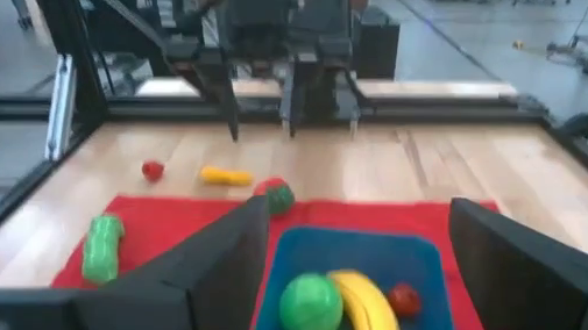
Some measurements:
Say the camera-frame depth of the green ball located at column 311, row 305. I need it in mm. Approx. 272 millimeters.
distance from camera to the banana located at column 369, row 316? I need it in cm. Approx. 27.7 centimeters.
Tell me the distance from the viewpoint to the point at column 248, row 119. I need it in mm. Approx. 605 millimeters.
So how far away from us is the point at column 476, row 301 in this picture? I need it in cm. Approx. 8.7 centimeters.
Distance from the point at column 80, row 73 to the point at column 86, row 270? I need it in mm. Approx. 349 millimeters.
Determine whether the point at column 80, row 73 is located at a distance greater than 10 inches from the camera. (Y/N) Y.
